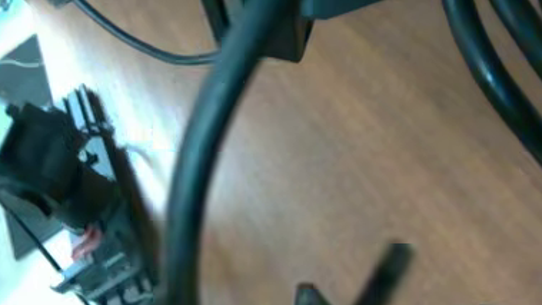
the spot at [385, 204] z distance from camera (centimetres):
42.3
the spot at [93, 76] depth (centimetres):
64.5
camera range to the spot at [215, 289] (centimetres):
43.6
